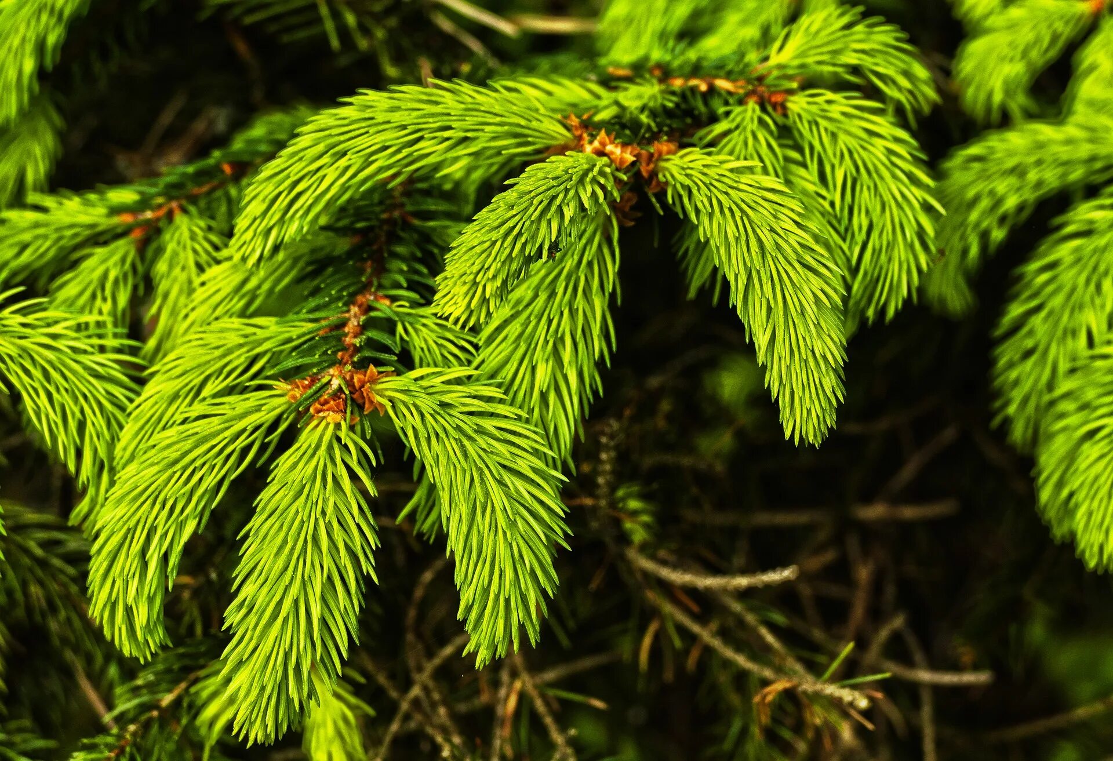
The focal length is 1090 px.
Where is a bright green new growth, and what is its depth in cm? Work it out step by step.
Location: (400, 149)
Edges: (243, 209), (586, 86)
Span in the image = √((586 − 243)² + (209 − 86)²) = 364 px
True span ≈ 8.2 cm
Depth = focal length × true span / span in the image = 1090 × 8.2 / 364 = 24.6 cm
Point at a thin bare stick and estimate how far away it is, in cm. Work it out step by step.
Location: (828, 515)
Edges: (686, 520), (957, 509)
Span in the image = √((957 − 686)² + (520 − 509)²) = 271 px
True span ≈ 9.4 cm
Depth = focal length × true span / span in the image = 1090 × 9.4 / 271 = 37.8 cm
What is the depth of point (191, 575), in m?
0.295
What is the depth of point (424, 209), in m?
0.268
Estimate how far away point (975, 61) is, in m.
0.302
